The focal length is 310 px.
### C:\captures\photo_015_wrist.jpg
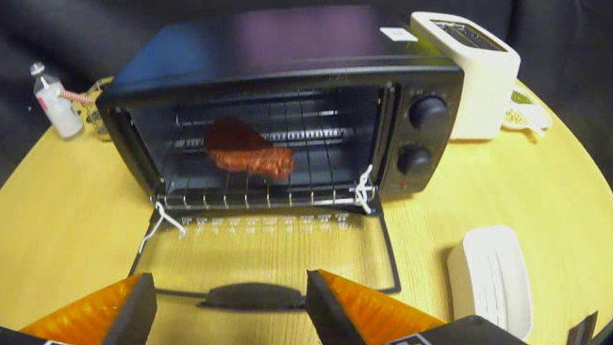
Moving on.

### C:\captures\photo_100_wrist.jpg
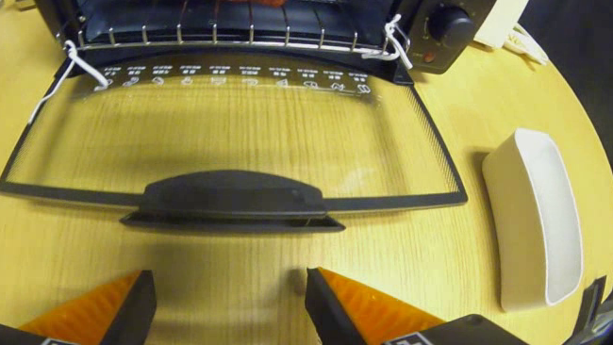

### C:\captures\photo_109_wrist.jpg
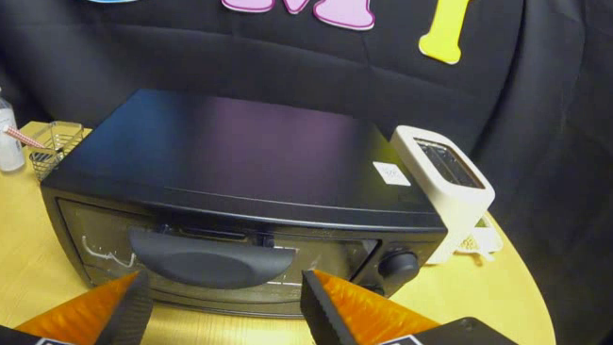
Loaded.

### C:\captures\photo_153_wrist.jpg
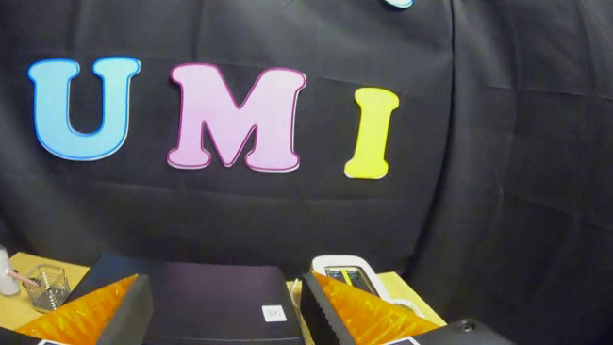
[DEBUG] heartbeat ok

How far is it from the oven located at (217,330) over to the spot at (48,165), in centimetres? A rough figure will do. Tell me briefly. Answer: I get 70 cm.
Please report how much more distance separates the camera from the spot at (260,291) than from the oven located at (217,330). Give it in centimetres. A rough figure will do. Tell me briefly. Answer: 11 cm, approximately.
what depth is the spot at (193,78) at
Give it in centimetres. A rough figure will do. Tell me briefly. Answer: It's 71 cm away.
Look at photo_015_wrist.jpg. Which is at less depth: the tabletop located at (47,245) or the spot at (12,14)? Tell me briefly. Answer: Closer: the tabletop located at (47,245)
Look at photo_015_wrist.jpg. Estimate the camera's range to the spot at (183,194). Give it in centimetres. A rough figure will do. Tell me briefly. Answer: Estimated at 33 cm.
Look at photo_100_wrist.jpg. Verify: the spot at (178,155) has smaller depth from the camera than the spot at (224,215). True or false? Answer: false
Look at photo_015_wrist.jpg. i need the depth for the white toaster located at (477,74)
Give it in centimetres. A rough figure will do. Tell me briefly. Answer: It's 35 cm away.
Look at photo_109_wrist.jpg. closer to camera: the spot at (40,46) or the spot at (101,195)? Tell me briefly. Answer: The spot at (101,195), I think.
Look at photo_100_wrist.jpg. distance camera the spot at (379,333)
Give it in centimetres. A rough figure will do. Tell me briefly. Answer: It's 9 cm away.
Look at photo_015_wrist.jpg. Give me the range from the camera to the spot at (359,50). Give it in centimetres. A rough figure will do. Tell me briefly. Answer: 25 cm or so.
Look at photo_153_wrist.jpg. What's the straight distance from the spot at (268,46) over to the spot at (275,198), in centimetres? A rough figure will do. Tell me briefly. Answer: Just about 48 cm.
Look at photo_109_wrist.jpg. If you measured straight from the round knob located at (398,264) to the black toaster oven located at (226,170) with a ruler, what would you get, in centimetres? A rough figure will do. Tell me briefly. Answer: Just about 16 cm.
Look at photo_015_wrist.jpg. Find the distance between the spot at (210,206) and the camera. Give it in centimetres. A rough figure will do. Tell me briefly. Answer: Roughly 32 cm from the viewpoint.
